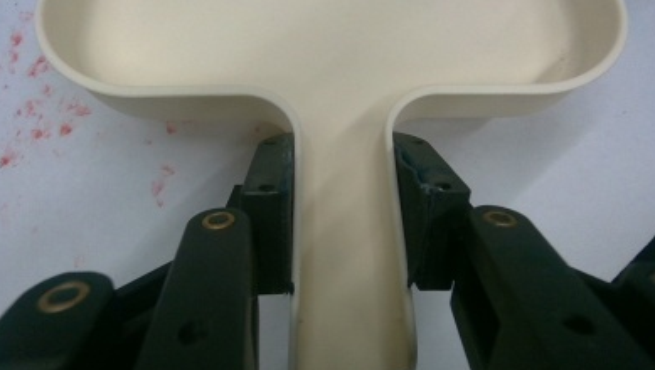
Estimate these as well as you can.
Prompt: Say whether point [273, 278] sits closer to the lens than point [248, 147] does.
Response: Yes

Prompt: How far does point [351, 86] lie from the point of view of this shot? Reply in plain English.
Response: About 12.0 cm.

Prompt: From where this photo was taken, how far away is point [219, 22]? Reply in plain English.
Response: 12.5 cm.

Prompt: Figure out whether point [53, 229] or point [334, 199] is nearer the camera. Reply in plain English.
Response: Closer: point [334, 199]

Prompt: How far off is point [167, 71] from whoever took this picture? Reply in plain English.
Response: Point [167, 71] sits about 11.9 cm away.

